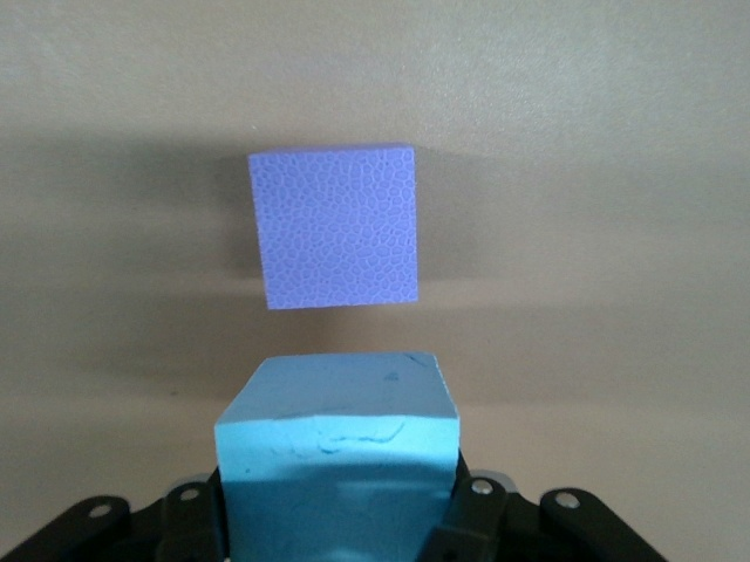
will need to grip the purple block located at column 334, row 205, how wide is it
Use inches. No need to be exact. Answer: 2 in
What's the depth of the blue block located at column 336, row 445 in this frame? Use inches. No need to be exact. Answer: 4 in
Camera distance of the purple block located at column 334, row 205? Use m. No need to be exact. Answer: 0.16 m
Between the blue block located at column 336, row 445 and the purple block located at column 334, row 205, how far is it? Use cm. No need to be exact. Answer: 9 cm
